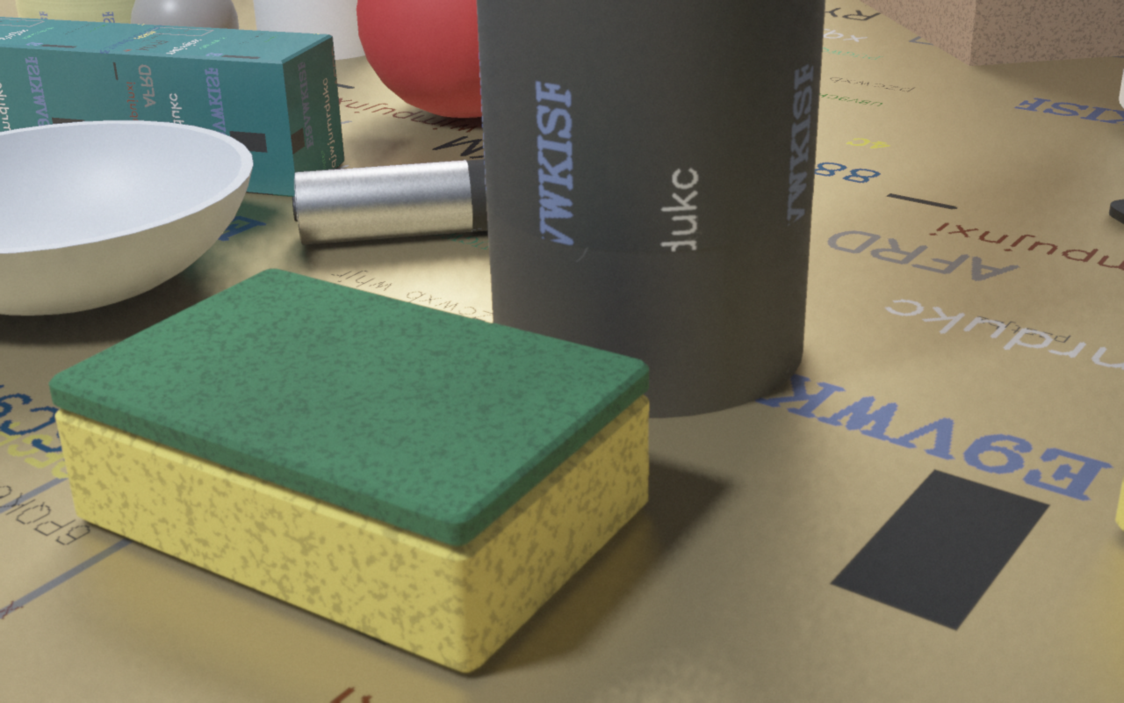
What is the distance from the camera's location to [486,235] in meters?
0.409

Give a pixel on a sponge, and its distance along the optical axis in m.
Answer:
[362,456], 0.232 m

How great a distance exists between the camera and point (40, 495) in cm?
28.4

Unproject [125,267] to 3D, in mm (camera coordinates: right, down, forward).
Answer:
(-108, -21, 342)

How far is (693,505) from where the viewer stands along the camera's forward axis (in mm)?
275

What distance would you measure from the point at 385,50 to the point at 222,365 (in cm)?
24.5

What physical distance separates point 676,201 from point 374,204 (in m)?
0.135

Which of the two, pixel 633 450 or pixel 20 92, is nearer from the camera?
pixel 633 450

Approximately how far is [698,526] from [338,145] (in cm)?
24.4

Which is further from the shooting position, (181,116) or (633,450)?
(181,116)

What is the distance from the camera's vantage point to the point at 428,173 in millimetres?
398

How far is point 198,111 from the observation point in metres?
0.437

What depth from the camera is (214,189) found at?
0.399 metres

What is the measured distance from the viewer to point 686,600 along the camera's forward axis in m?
0.247

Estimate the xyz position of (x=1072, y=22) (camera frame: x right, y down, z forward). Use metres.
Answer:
(0.208, -0.134, 0.564)

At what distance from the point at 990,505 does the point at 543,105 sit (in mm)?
120

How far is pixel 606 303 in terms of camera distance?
297 millimetres
